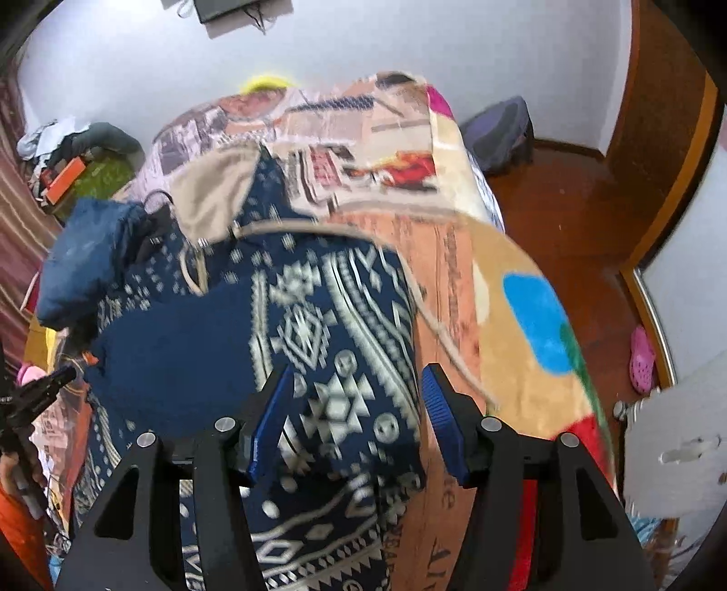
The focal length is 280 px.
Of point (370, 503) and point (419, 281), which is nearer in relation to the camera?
point (370, 503)

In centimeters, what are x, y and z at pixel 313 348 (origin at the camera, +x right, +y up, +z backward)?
(-2.4, -2.7, -16.0)

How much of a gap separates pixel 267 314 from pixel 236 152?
11.65 inches

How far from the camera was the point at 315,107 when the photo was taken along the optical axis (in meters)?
0.503

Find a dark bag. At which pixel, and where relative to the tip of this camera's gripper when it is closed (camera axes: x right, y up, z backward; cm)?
(500,132), offset (64.1, 78.2, -82.3)

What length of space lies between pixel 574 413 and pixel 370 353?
0.166 meters

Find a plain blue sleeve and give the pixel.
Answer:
(86, 263)

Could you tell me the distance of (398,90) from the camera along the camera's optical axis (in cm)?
50.4

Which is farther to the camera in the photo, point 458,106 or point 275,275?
point 458,106

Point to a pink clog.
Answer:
[642,358]

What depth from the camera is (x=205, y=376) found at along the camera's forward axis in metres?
0.168

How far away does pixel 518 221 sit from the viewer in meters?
0.966

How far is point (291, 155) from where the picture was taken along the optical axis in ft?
1.384

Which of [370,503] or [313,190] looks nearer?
[370,503]

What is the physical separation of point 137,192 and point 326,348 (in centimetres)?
62.8

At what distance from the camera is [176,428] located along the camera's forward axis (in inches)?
5.93

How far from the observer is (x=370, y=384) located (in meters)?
0.135

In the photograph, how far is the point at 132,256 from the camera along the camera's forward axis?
1.033 ft

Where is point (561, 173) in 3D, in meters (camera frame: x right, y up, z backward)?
(1.150, 0.710, -1.121)

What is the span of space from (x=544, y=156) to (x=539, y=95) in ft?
1.263

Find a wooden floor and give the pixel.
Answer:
(567, 218)
